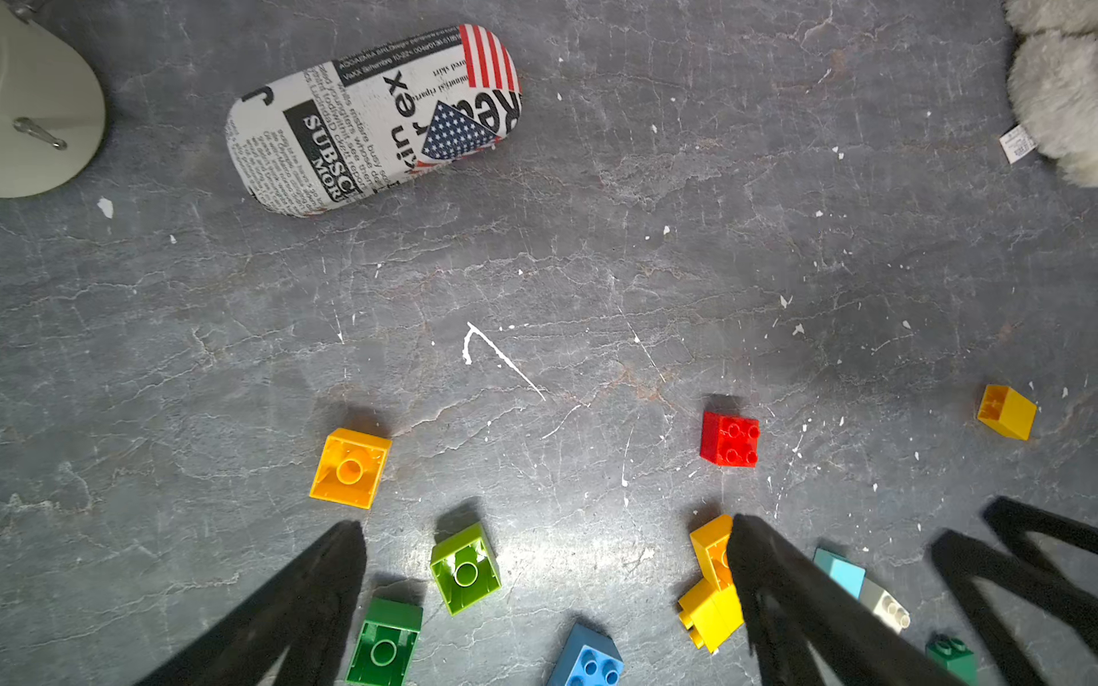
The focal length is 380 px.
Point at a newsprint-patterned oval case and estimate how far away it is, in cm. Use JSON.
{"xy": [368, 120], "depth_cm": 20.3}
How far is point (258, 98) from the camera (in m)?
0.191
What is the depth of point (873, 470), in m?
0.316
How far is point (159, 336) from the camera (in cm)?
21.0
